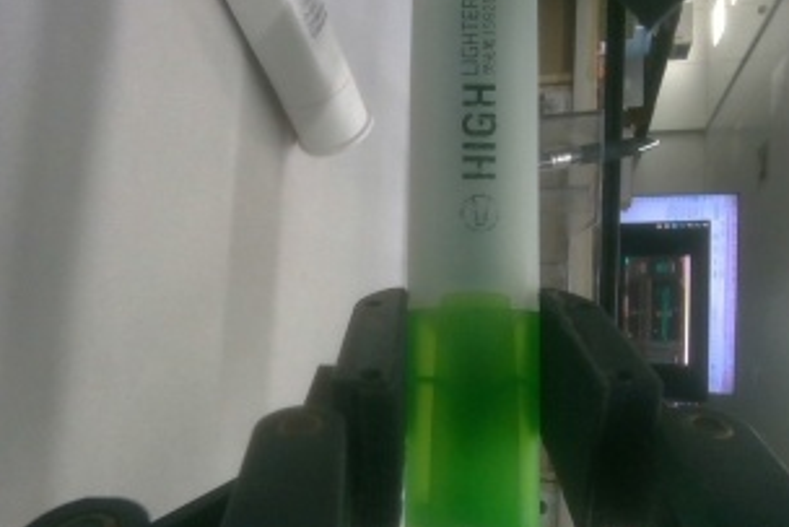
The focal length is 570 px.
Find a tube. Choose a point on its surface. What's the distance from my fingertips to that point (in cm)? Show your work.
Where the fingertips would meet: at (466, 328), depth ≈ 11.2 cm
Tube: at (471, 471), depth ≈ 7.9 cm
Forward = object depth − fingertip depth = 7.9 − 11.2 = -3.3 cm
Right of the fingertips ≈ -0.2 cm
Down from the fingertips ≈ 1.8 cm
Distance = √(forward² + right² + down²) = √((-3.3)² + (-0.2)² + 1.8²) = 3.8 cm
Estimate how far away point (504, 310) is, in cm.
8.1
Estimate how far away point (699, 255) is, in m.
1.572
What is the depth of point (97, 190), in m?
0.116
